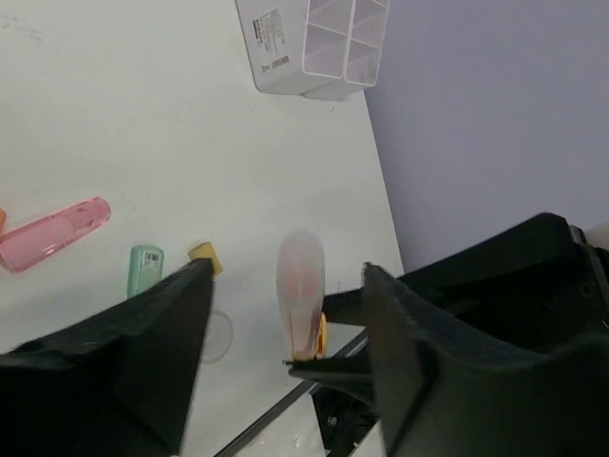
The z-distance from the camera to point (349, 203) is 65.9 centimeters.
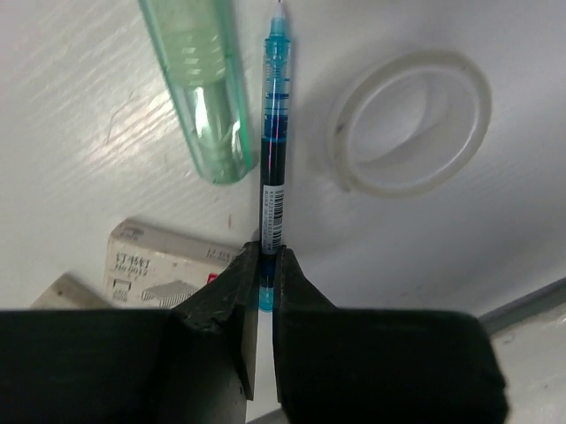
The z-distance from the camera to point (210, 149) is 12.6 centimeters.
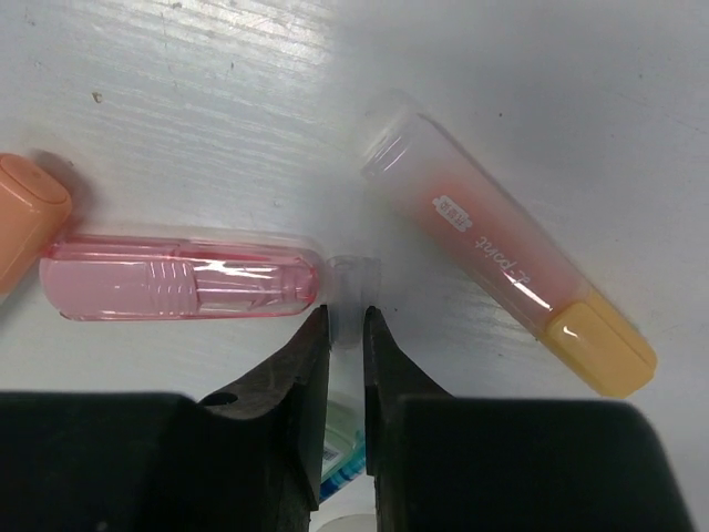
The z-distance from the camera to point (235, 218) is 13.5 centimeters.
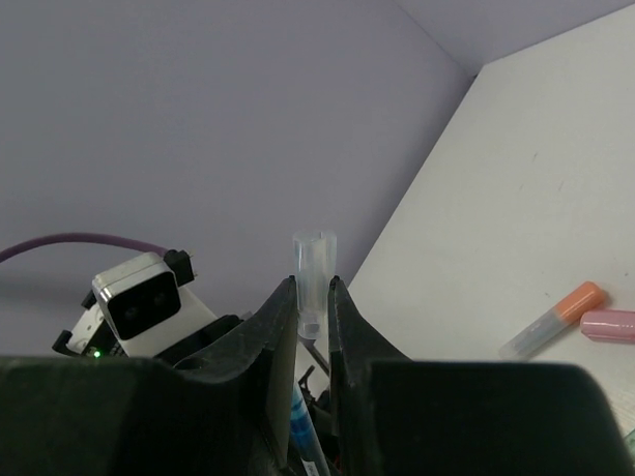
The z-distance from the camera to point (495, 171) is 62.2 centimeters.
